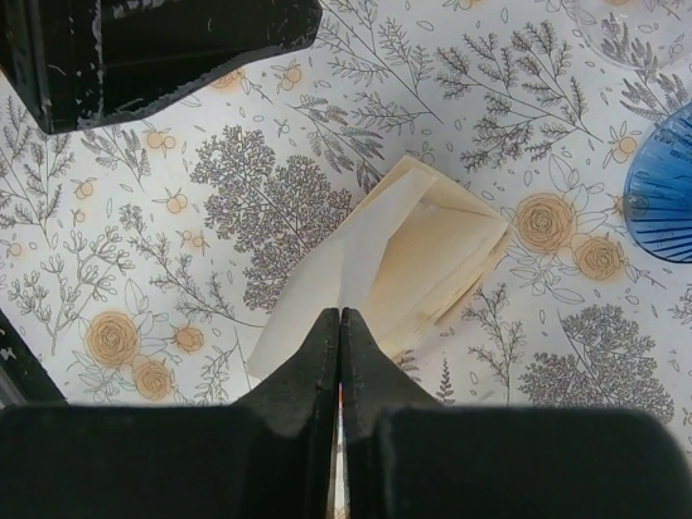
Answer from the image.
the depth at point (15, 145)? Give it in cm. 35.1 cm
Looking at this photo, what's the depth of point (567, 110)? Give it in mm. 315 mm
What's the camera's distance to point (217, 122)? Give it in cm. 33.7 cm
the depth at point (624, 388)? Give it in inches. 12.3 in
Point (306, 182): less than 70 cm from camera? Yes
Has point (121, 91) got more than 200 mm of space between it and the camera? No
